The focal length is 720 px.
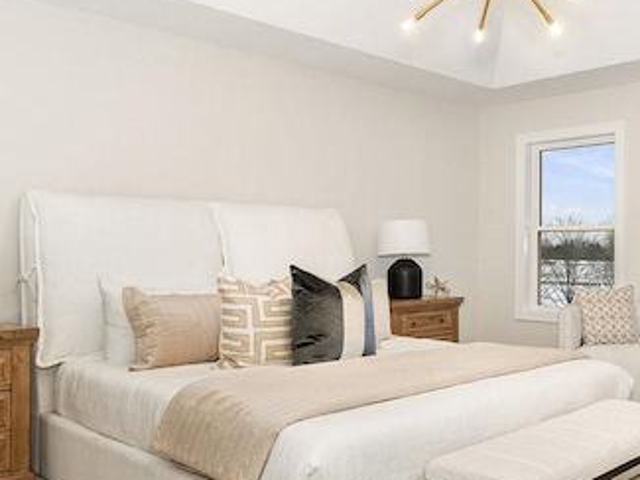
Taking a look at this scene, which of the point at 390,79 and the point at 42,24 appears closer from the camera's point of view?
the point at 42,24

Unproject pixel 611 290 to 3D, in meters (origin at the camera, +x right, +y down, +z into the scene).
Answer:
(2.17, 0.38, 5.09)

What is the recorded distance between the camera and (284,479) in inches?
84.5

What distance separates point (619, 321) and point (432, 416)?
2923 millimetres

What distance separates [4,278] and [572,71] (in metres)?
3.90

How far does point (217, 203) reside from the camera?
4.50m

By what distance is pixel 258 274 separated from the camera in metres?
4.36

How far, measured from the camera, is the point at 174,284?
4044 mm

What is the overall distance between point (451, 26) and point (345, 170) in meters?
1.29

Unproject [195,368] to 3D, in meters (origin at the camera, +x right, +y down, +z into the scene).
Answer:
(-0.54, 0.58, 3.34)

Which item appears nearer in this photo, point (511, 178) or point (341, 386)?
point (341, 386)

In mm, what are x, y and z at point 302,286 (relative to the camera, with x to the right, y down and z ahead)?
(-73, 220, 3449)

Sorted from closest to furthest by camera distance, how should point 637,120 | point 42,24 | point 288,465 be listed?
1. point 288,465
2. point 42,24
3. point 637,120

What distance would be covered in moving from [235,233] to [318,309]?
1178mm

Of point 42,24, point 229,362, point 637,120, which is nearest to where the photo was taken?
point 229,362

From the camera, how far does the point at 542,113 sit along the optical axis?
232 inches

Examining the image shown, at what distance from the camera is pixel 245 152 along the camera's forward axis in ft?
15.8

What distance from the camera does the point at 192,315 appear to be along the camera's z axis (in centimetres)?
350

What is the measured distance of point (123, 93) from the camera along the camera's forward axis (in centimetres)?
430

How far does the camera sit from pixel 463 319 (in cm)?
636

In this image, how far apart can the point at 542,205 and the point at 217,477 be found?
14.9 feet

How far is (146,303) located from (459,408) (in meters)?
1.65

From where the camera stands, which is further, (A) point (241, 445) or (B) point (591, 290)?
(B) point (591, 290)
